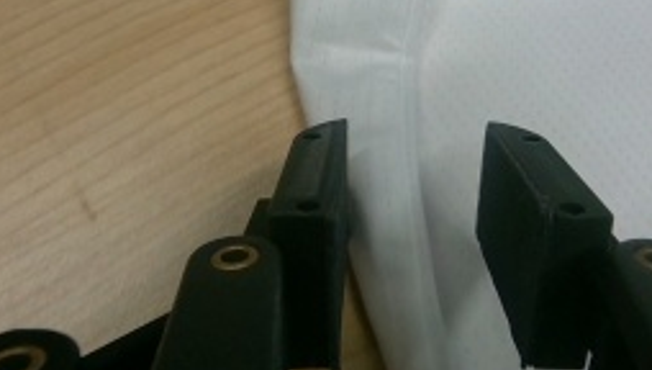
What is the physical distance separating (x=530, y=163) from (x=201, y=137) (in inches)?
2.78

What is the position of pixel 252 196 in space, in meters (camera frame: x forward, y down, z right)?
(0.117, 0.002, -0.015)

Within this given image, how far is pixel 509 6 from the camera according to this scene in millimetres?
141

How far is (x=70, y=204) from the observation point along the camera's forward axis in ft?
0.38

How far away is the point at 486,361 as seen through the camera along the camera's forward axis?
9.1cm

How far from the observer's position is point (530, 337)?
7.7 centimetres

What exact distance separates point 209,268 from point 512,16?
4.25 inches

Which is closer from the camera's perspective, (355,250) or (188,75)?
(355,250)

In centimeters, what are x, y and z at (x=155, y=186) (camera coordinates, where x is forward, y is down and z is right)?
(11.8, 0.0, -3.5)

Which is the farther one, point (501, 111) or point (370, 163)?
point (501, 111)

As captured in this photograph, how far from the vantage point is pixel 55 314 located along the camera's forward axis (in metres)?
0.11

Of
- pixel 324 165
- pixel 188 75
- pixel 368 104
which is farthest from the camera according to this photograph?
pixel 188 75

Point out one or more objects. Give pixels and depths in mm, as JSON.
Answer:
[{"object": "shirt", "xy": [643, 75], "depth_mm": 135}]

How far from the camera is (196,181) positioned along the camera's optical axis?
0.388ft

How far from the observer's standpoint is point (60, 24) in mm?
132

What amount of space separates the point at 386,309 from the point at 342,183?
0.87 inches

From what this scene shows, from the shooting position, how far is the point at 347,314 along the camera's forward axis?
0.10 metres

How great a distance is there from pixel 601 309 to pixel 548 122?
6.9 centimetres
